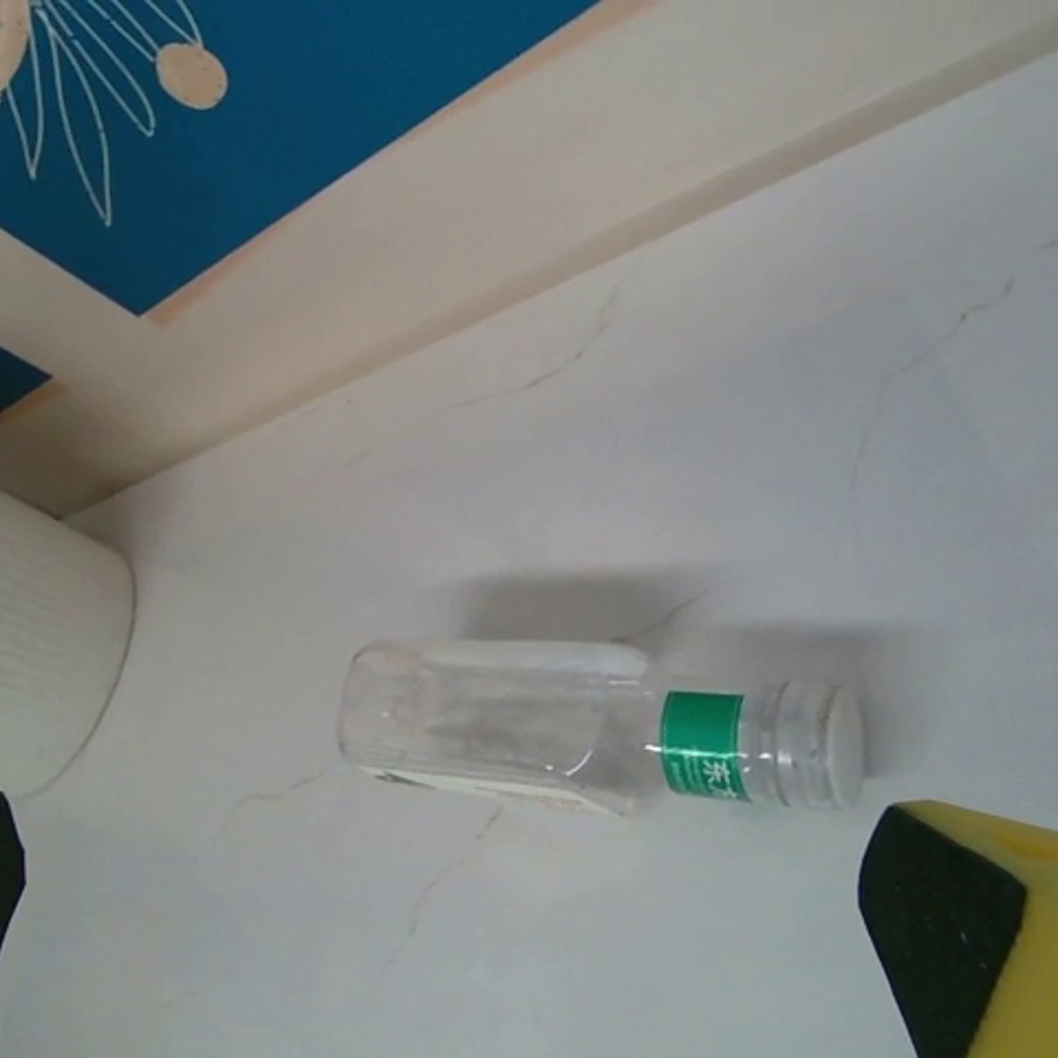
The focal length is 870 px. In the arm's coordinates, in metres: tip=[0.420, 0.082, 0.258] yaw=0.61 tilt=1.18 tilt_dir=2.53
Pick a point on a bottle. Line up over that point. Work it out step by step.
Bottle: pixel (560, 726)
Spot straight below the gripper: (978, 1004)
Error right in the image ≈ -0.108 m
Error up in the image ≈ 0.099 m
Image right, in the arm's axes = (cos(yaw), sin(yaw)) = (cos(0.61), sin(0.61)) = (0.820, 0.573)
Image up, in the arm's axes = (-sin(yaw), cos(yaw)) = (-0.573, 0.820)
Move = error right * image right + error up * image up = -0.108 * (0.820, 0.573) + 0.099 * (-0.573, 0.820) = (-0.145, 0.019) m
New position = tip + move = (0.420, 0.082) + (-0.145, 0.019) = (0.275, 0.101) m
Distance to move = sqrt((-0.145)^2 + 0.019^2) = 0.146 m
Lined up before moving (within 0.02 m)? 0.146 >= 0.02, so no
